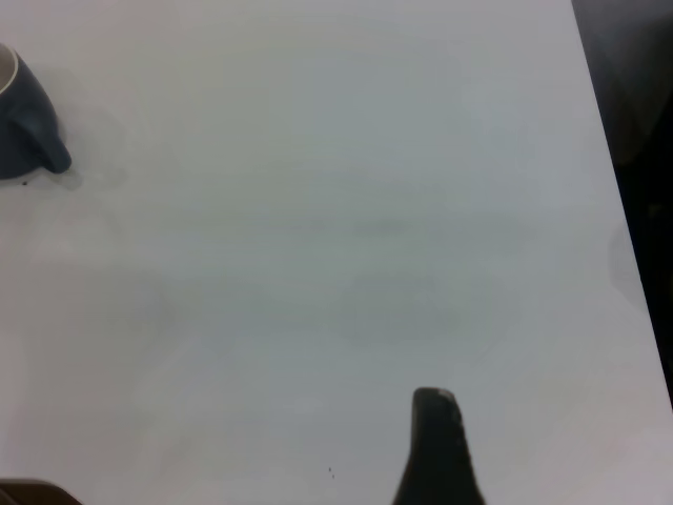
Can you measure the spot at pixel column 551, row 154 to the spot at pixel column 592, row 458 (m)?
0.267 meters
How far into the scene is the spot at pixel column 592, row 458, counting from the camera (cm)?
45.1 centimeters
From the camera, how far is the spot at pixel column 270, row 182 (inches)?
21.9 inches
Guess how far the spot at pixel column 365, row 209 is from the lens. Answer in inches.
21.5 inches
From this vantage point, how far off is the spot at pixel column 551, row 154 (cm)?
58.0 centimeters
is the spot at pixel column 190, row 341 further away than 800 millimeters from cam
No
